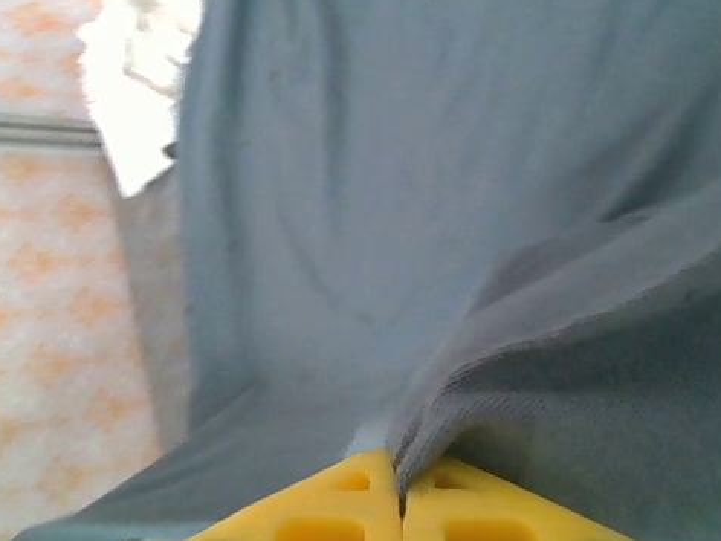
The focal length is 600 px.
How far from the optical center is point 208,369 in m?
0.580

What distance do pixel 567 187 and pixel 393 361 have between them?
0.165 metres

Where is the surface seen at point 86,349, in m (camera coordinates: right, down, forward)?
(-0.365, 0.105, 0.828)

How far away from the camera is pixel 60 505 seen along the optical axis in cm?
75.2

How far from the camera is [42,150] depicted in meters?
0.884

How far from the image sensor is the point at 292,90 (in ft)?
1.478

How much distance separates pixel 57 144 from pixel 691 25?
88.3 cm

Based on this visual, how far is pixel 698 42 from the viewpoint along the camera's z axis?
0.710 feet

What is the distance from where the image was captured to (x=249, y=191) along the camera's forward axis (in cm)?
51.4

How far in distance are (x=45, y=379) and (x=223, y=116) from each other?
46.6 centimetres

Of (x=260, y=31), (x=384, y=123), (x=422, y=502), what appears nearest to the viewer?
(x=422, y=502)

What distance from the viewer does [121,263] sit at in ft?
2.924

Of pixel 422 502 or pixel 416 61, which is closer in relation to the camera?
pixel 422 502

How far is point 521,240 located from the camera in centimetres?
29.2

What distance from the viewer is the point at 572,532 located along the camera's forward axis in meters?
0.066

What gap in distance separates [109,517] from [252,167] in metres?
0.279

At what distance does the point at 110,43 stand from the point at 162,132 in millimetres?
91

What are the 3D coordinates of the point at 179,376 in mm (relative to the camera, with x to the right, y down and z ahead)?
(-199, 117, 679)

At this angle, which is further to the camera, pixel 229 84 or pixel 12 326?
pixel 12 326

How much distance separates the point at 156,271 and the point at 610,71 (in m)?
0.585

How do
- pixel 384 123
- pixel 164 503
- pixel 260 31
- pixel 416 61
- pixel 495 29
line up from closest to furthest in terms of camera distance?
pixel 495 29 → pixel 416 61 → pixel 384 123 → pixel 164 503 → pixel 260 31

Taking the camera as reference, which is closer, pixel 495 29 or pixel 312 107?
pixel 495 29

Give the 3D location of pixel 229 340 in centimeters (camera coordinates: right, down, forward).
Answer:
(-11.9, 6.4, 56.1)
